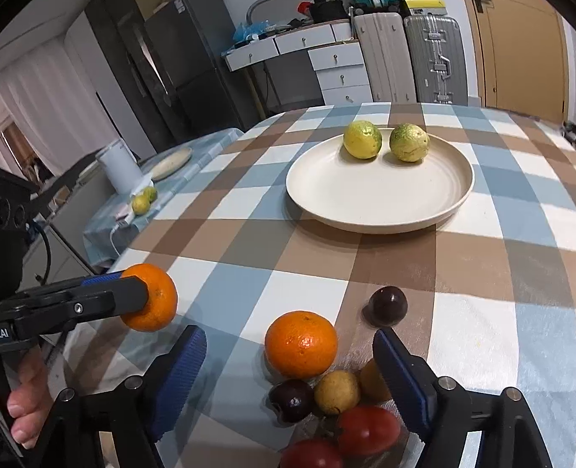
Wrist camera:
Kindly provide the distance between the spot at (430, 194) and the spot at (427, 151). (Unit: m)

0.066m

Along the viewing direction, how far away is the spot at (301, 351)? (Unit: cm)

12.2cm

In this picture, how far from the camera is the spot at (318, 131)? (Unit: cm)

44.2cm

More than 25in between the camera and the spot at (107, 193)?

yes

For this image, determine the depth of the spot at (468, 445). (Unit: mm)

77mm

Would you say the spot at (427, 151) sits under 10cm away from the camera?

no

